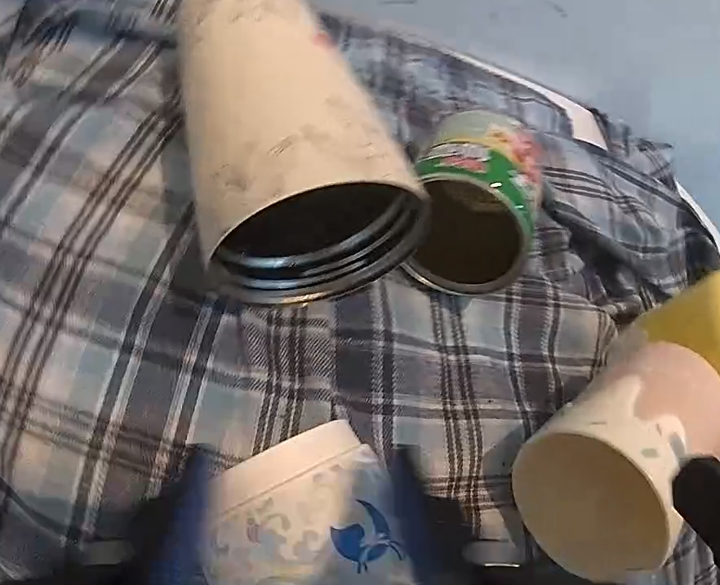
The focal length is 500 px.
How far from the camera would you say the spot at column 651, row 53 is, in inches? Its depth is about 14.2 in.
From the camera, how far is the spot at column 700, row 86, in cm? 38.8 cm or so.
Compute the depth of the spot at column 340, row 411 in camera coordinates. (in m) About 0.198 m from the camera.
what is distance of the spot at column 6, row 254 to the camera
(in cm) It's roughly 17.3 cm from the lens.
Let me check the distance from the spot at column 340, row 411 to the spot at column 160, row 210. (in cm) Looks like 11.9 cm.
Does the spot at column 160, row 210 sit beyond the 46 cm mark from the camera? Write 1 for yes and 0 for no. 0
